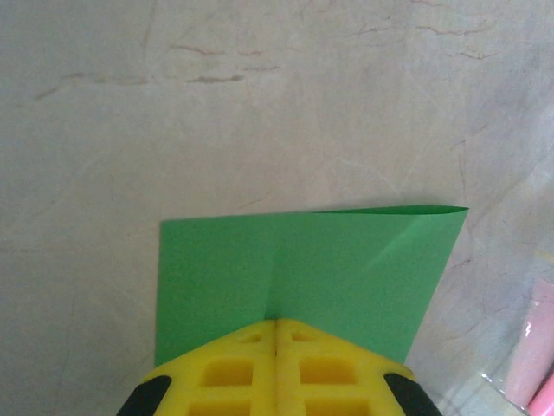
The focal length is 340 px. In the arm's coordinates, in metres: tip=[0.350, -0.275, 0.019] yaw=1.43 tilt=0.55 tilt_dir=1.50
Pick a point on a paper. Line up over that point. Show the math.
Paper: at (355, 273)
Where the gripper would land: (272, 334)
Gap right in the image ≈ 0.029 m
Gap up in the image ≈ 0.010 m
Image right, in the arm's axes = (cos(yaw), sin(yaw)) = (cos(1.43), sin(1.43)) = (0.140, 0.990)
Image up, in the arm's axes = (-sin(yaw), cos(yaw)) = (-0.990, 0.140)
Move = gap right × image right + gap up × image up = 0.029 × (0.140, 0.990) + 0.010 × (-0.990, 0.140) = (-0.006, 0.030) m
Goal = tip + move = (0.350, -0.275) + (-0.006, 0.030) = (0.344, -0.245) m
Distance to move = √((-0.006)² + 0.030²) = 0.031 m
Lined up to begin with (within 0.02 m)? 0.031 ≥ 0.02, so no
